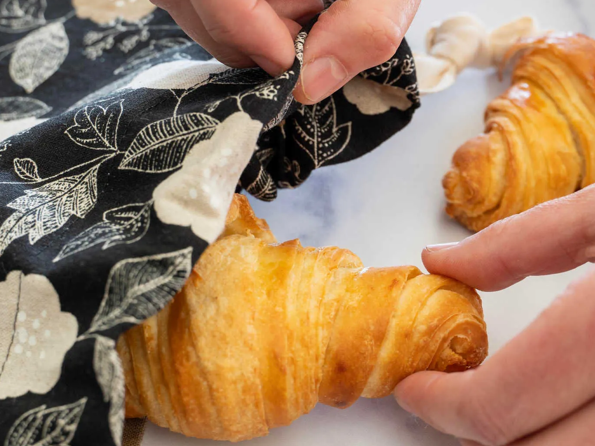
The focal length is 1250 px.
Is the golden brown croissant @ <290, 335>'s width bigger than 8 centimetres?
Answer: no
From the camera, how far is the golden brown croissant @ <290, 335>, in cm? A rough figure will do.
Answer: 32 centimetres
